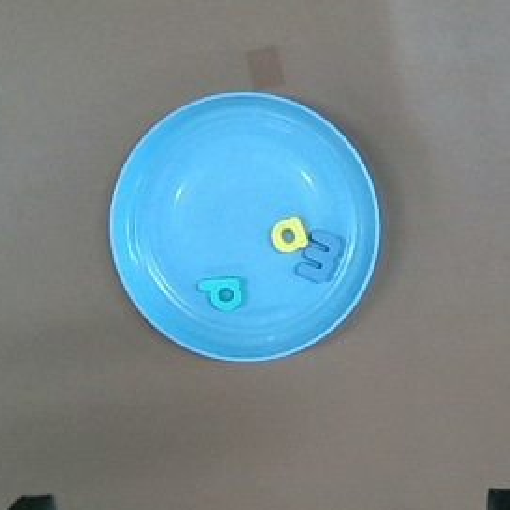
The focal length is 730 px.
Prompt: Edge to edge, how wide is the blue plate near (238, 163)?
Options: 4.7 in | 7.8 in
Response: 7.8 in

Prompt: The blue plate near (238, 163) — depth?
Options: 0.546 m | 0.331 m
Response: 0.546 m

